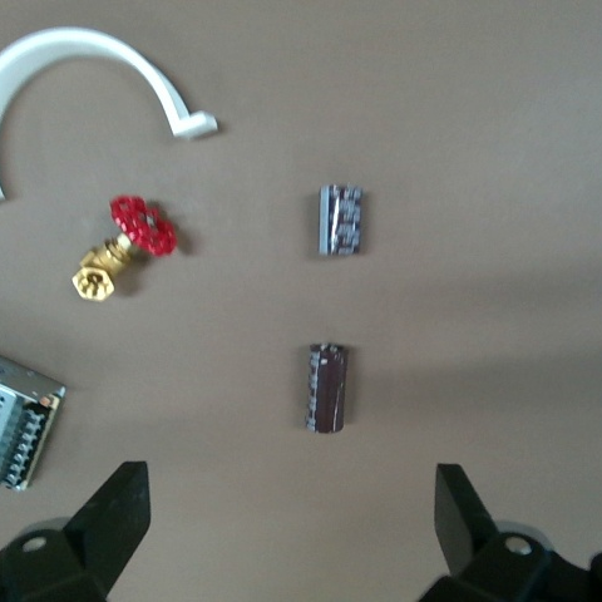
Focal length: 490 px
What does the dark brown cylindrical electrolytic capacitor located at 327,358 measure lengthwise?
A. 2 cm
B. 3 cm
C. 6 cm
C

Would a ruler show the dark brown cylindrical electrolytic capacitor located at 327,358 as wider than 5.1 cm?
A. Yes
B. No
B

